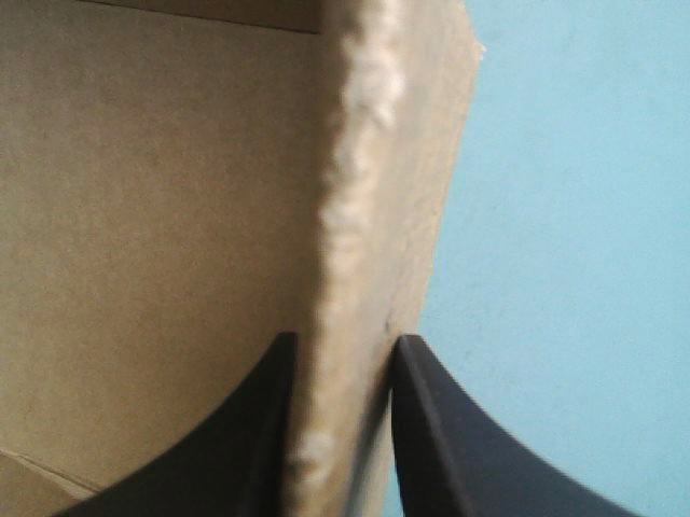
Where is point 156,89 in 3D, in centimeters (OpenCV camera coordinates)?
(-5.3, -4.0, 15.1)

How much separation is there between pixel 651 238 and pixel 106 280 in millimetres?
354

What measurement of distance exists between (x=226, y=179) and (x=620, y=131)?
32.5cm

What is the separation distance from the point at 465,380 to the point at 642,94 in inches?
9.42

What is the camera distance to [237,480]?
0.066m

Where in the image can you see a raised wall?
(356, 215)

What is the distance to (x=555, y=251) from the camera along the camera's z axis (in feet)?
1.195

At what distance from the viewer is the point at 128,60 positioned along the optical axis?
150 millimetres

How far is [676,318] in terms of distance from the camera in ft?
1.207

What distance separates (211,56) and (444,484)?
123 millimetres

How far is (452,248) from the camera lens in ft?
1.170

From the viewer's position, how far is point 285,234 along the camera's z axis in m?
0.156

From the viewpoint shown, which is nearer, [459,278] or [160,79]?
[160,79]

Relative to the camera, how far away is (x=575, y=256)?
0.365m

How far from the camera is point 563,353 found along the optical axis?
357mm

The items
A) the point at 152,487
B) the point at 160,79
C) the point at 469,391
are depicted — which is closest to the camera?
the point at 152,487

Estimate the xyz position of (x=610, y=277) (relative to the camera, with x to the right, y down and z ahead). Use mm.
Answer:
(182, 30, 366)

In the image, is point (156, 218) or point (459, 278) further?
point (459, 278)
